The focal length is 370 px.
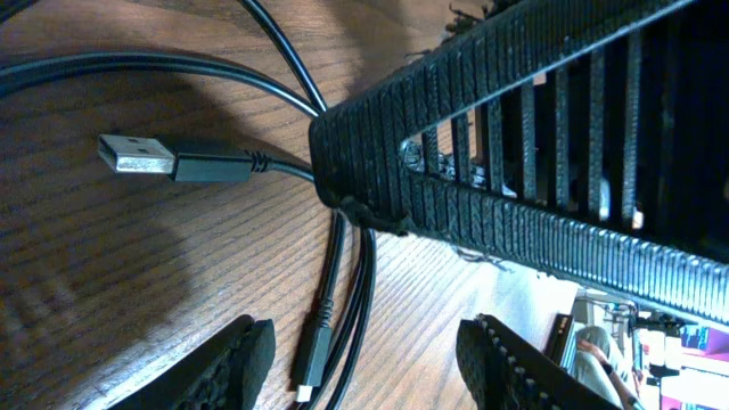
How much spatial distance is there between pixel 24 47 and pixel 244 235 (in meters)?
0.07

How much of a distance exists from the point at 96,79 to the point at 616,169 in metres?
0.11

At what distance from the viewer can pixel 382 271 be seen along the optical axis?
0.18 m

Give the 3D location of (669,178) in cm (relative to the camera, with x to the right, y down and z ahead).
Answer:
(5.0, -0.5, 6.1)

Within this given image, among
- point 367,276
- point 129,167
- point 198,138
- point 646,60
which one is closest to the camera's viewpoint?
point 646,60

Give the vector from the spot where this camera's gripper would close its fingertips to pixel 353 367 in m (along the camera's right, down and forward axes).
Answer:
(-0.005, 0.036, 0.063)

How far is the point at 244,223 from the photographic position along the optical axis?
0.12 meters

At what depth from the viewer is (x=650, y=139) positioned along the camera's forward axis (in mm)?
61

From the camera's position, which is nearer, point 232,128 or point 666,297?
point 666,297

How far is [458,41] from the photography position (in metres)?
0.06

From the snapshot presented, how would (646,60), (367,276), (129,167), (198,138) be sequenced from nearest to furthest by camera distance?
(646,60)
(129,167)
(198,138)
(367,276)

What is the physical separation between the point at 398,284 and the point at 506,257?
0.13 m

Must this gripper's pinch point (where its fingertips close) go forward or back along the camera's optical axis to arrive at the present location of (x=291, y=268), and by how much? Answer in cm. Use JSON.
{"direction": "forward", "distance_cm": 3.8}

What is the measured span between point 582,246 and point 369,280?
0.374ft

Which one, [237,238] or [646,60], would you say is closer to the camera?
[646,60]

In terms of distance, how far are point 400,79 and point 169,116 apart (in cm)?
6.8

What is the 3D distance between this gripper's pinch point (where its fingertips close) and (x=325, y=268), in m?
0.06

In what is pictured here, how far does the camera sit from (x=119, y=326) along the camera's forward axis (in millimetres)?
90

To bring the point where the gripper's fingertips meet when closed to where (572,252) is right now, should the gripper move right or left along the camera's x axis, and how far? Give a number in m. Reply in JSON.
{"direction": "right", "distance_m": 0.036}

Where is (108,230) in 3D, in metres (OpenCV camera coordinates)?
(-0.062, 0.006, 0.088)

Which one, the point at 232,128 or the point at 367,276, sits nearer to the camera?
the point at 232,128

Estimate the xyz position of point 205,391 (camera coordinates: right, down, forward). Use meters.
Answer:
(-0.029, 0.033, 0.066)

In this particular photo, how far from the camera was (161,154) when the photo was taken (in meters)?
0.09

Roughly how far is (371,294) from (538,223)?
11.5 centimetres

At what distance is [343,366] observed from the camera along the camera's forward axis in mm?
157

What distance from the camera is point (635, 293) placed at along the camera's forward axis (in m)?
0.06

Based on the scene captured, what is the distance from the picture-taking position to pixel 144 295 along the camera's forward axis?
0.309 feet
